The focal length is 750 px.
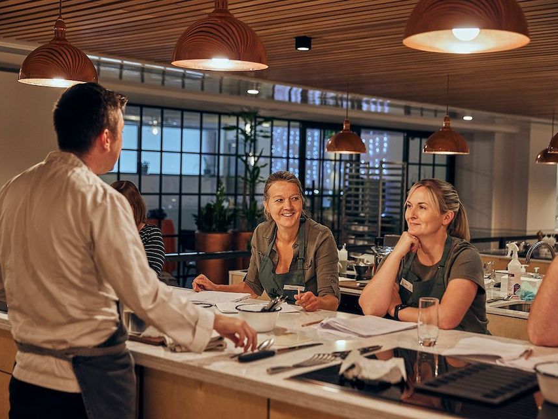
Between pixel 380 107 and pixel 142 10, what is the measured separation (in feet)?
24.0

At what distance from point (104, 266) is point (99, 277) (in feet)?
0.31

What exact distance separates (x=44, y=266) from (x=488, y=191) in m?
13.4

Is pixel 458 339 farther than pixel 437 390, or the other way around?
pixel 458 339

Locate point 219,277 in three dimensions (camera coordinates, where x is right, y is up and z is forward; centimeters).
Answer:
(-76, -86, 955)

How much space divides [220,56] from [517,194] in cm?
1260

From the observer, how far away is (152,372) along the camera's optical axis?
2.57 meters

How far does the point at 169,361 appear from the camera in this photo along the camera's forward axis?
2379mm

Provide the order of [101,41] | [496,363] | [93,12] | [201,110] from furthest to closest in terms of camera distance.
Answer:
1. [201,110]
2. [101,41]
3. [93,12]
4. [496,363]

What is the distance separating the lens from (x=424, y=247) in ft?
11.0

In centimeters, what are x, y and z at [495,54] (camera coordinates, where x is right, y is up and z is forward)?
(165, 118, 574)

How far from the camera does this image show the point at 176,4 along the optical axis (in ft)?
15.0

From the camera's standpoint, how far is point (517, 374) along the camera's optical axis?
2.24 metres

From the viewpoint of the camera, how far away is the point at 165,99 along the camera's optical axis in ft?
34.4

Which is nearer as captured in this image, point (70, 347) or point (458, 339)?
point (70, 347)

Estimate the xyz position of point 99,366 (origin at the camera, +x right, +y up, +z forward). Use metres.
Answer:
(-0.53, -0.46, 2.21)

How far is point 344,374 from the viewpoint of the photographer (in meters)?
2.17

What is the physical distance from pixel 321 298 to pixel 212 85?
21.3 feet

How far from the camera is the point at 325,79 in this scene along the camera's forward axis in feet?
24.8

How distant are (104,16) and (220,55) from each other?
8.09 feet

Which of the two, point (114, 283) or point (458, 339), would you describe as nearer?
point (114, 283)

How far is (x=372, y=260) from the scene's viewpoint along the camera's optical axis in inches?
262

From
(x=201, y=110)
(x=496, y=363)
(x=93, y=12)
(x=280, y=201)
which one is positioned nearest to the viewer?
(x=496, y=363)
